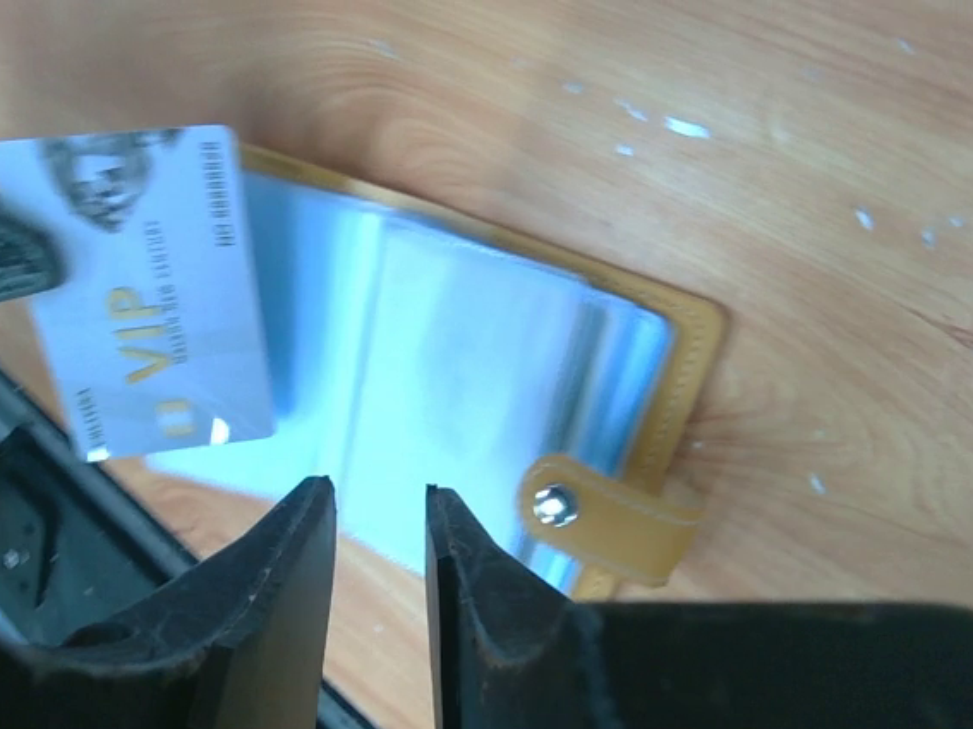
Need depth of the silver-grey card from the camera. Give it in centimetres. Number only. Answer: 17.8
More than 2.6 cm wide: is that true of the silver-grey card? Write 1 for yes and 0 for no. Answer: 1
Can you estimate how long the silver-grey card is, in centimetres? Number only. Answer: 8.2
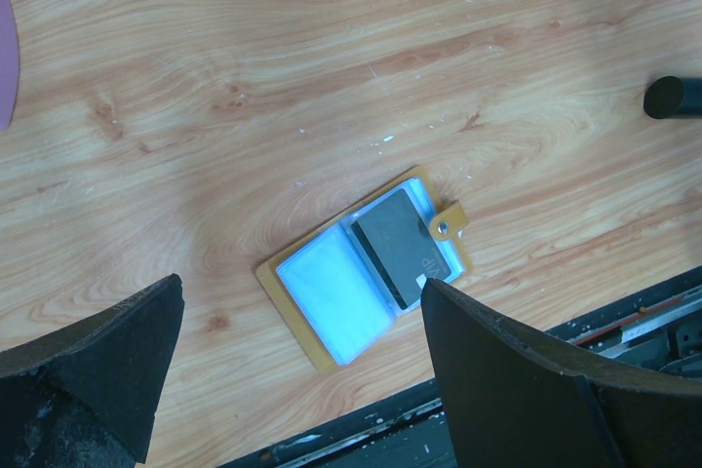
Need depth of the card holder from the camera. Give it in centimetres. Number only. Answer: 32.5
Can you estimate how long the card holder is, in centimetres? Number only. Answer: 16.8
